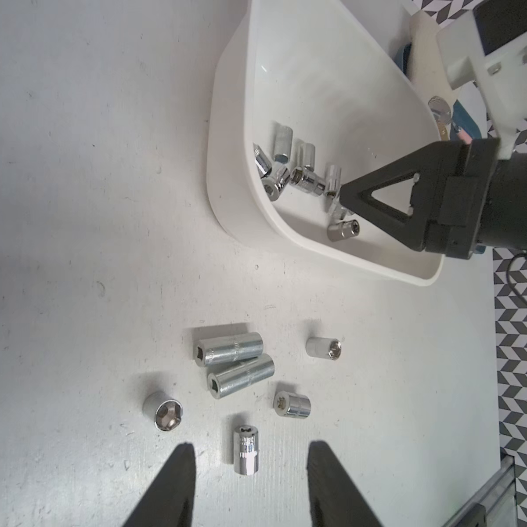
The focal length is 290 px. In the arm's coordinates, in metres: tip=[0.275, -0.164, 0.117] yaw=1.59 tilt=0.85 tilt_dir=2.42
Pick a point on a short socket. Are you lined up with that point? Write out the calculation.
Short socket: pixel (322, 348)
Going straight down, the gripper lands at: (129, 387)
Gap right in the picture ≈ 0.156 m
Gap up in the picture ≈ 0.012 m
Picture right, in the arm's axes = (cos(yaw), sin(yaw)) = (cos(1.59), sin(1.59)) = (-0.019, 1.000)
Picture up, in the arm's axes = (-sin(yaw), cos(yaw)) = (-1.000, -0.019)
Move = gap right * picture right + gap up * picture up = 0.156 * (-0.019, 1.000) + 0.012 * (-1.000, -0.019) = (-0.015, 0.156) m
New position = tip + move = (0.275, -0.164) + (-0.015, 0.156) = (0.260, -0.008) m
Length of the move = sqrt((-0.015)^2 + 0.156^2) = 0.157 m
Lined up (within 0.02 m)? 0.157 >= 0.02, so no
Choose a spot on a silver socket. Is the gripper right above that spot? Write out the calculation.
Silver socket: pixel (219, 350)
Going straight down, the gripper lands at: (129, 387)
Gap right in the picture ≈ 0.053 m
Gap up in the picture ≈ 0.017 m
Picture right, in the arm's axes = (cos(yaw), sin(yaw)) = (cos(1.59), sin(1.59)) = (-0.019, 1.000)
Picture up, in the arm's axes = (-sin(yaw), cos(yaw)) = (-1.000, -0.019)
Move = gap right * picture right + gap up * picture up = 0.053 * (-0.019, 1.000) + 0.017 * (-1.000, -0.019) = (-0.018, 0.053) m
New position = tip + move = (0.275, -0.164) + (-0.018, 0.053) = (0.257, -0.111) m
Length of the move = sqrt((-0.018)^2 + 0.053^2) = 0.056 m
Lined up (within 0.02 m)? 0.056 >= 0.02, so no
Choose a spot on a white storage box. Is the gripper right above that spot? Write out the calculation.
White storage box: pixel (305, 72)
Going straight down, the gripper lands at: (129, 387)
Gap right in the picture ≈ 0.128 m
Gap up in the picture ≈ 0.230 m
Picture right, in the arm's axes = (cos(yaw), sin(yaw)) = (cos(1.59), sin(1.59)) = (-0.019, 1.000)
Picture up, in the arm's axes = (-sin(yaw), cos(yaw)) = (-1.000, -0.019)
Move = gap right * picture right + gap up * picture up = 0.128 * (-0.019, 1.000) + 0.230 * (-1.000, -0.019) = (-0.232, 0.124) m
New position = tip + move = (0.275, -0.164) + (-0.232, 0.124) = (0.043, -0.040) m
Length of the move = sqrt((-0.232)^2 + 0.124^2) = 0.263 m
Lined up (within 0.02 m)? 0.263 >= 0.02, so no
